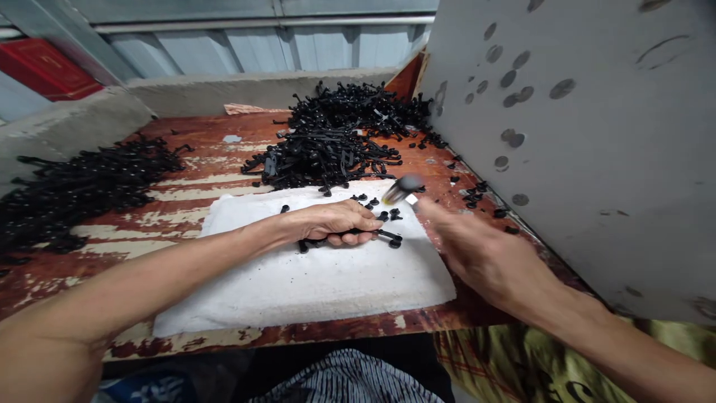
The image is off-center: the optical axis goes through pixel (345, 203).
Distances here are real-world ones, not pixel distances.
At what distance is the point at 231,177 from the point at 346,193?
27.4cm

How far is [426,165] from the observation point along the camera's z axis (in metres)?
0.40

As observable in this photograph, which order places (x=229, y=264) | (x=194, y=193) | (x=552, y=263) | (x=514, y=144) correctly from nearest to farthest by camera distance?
(x=229, y=264), (x=552, y=263), (x=514, y=144), (x=194, y=193)

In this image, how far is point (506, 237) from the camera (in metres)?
0.15

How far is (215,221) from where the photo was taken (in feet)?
0.95

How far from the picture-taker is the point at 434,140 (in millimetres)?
467

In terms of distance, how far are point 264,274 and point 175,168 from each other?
1.407 ft

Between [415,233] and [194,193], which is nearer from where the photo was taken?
[415,233]

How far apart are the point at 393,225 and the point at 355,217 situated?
0.10 metres

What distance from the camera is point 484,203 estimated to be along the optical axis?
12.51 inches

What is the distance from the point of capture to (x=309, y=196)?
31.6 cm

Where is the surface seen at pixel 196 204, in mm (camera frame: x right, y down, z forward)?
(-292, 3, 341)

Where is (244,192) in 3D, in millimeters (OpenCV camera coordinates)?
(-208, -29, 356)

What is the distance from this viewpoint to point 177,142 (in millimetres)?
501

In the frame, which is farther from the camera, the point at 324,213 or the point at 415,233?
the point at 415,233

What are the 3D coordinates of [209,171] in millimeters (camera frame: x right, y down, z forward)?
(-319, -97, 409)

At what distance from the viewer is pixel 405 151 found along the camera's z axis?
442mm

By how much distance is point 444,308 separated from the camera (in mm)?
208

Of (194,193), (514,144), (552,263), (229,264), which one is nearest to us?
(229,264)

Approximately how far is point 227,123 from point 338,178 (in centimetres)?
54.5

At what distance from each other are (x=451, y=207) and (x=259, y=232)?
1.028 ft

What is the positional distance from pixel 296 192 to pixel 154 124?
0.69 meters
